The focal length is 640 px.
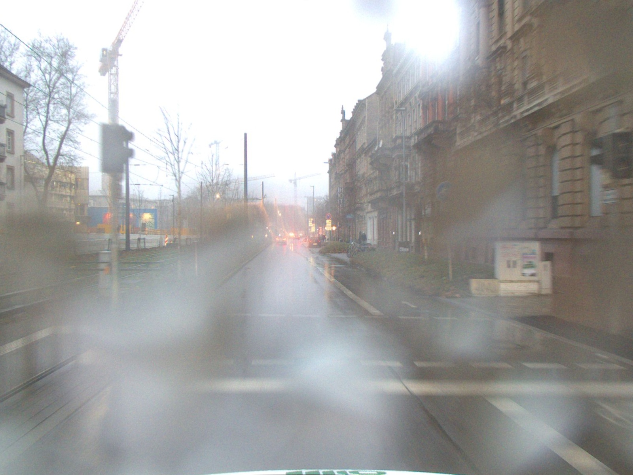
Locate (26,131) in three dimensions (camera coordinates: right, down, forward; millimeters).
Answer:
(-29991, -10491, 65448)

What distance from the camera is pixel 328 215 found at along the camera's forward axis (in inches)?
2559

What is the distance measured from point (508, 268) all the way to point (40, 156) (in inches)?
2391

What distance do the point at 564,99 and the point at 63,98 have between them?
5418 centimetres

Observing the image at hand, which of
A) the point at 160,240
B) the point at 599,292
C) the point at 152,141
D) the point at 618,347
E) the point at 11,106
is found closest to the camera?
the point at 618,347

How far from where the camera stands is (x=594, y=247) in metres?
22.2

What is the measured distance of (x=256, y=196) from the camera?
54.7 metres

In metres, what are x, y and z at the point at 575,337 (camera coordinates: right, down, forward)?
(4.22, 1.56, 10.51)

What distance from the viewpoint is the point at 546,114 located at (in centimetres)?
2608

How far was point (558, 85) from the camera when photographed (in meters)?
23.8

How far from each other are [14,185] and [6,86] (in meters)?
8.35

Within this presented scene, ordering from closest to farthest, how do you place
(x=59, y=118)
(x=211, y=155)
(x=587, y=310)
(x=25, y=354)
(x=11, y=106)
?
(x=25, y=354) < (x=587, y=310) < (x=211, y=155) < (x=11, y=106) < (x=59, y=118)

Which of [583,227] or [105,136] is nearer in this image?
[105,136]

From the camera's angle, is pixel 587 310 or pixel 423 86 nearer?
pixel 587 310

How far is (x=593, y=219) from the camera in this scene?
2296cm

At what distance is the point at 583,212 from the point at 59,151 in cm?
5680

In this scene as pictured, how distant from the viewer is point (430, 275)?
21021 mm

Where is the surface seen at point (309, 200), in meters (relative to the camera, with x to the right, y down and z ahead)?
(-0.75, -3.63, 65.10)

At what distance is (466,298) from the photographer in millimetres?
18542

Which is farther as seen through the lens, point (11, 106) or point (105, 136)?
point (11, 106)

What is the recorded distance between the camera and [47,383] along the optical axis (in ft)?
20.7

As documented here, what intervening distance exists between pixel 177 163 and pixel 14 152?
4516 cm

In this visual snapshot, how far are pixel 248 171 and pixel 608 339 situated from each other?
151 ft
